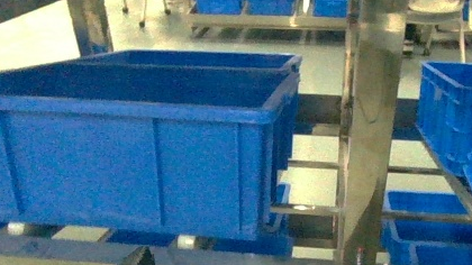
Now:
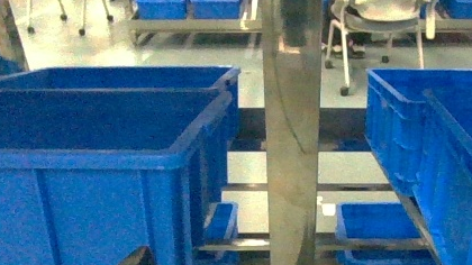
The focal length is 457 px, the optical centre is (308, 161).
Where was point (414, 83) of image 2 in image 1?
[467, 74]
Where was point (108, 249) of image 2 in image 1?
[203, 192]
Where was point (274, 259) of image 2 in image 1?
[349, 200]
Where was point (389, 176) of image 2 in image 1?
[439, 159]
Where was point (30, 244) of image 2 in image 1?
[140, 183]
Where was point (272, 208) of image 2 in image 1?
[353, 155]
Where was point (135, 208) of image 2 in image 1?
[229, 156]
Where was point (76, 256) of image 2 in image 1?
[176, 196]
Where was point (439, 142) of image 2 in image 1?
out of view
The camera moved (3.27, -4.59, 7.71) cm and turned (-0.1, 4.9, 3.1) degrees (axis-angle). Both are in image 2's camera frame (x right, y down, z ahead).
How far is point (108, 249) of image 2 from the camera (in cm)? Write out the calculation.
Same point in image 1: (203, 192)
Lens distortion: small
With the camera's turn undone = (203, 192) rotated by (0.1, -4.9, -3.1) degrees = (163, 199)
Shift in x = 163 − 108 = 55 px
Pixels from centre = 163 − 308 = -145 px
Depth = (focal length × move right − pixels from centre × move ahead) ÷ shift = (457 × 3.27 − (-145) × 7.71) ÷ 55 = (1494.39 − (-1117.95)) ÷ 55 = 2612.34 ÷ 55 = 47.5 cm
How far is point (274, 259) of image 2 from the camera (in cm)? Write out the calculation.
Same point in image 1: (349, 200)
Lens distortion: small
With the camera's turn undone = (349, 200) rotated by (0.1, -4.9, -3.1) degrees = (312, 198)
Shift in y = 198 − 259 = -61 px
Pixels from centre = 198 − 161 = 37 px
Depth = (focal length × move down − pixels from centre × move ahead) ÷ shift = (457 × (-4.59) − 37 × 7.71) ÷ (-61) = (-2097.63 − 285.27) ÷ (-61) = -2382.9 ÷ (-61) = 39.1 cm
